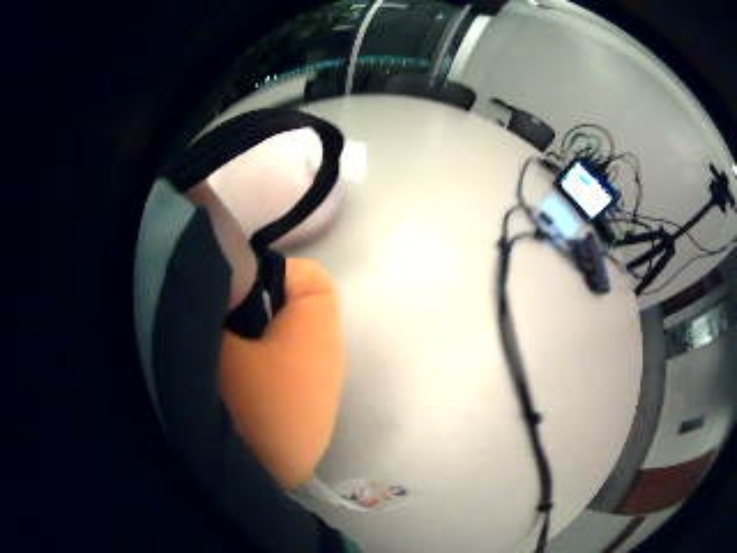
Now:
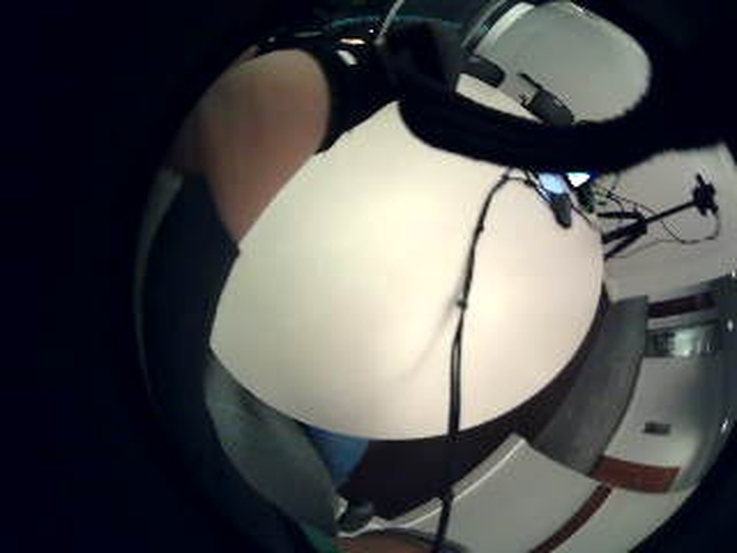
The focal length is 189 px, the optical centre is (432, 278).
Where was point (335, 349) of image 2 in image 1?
out of view
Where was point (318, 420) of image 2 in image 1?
out of view
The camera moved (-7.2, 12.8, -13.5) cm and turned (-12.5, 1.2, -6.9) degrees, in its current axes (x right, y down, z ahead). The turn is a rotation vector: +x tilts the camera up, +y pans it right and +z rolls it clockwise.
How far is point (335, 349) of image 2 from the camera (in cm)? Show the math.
Same point in image 1: out of view, so can't triangulate
Depth: about 18.0 cm
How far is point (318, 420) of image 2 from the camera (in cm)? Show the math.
Same point in image 1: out of view, so can't triangulate
Depth: about 15.0 cm
